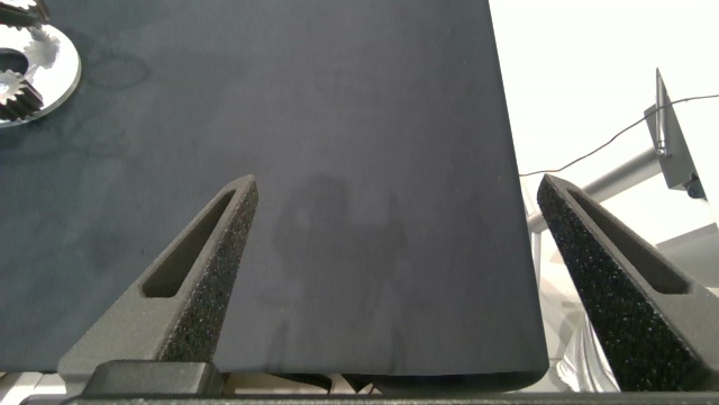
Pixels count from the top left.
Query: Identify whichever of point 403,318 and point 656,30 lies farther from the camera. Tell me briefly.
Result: Point 656,30, I'd say.
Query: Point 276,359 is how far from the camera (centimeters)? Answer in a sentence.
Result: Point 276,359 sits about 32.4 cm away.
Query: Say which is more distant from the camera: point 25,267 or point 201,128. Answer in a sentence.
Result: Point 201,128 sits farther back.
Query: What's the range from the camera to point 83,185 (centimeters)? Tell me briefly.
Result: About 35.1 cm.
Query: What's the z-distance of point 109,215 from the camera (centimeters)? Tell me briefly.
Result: Looks like 34.5 cm.
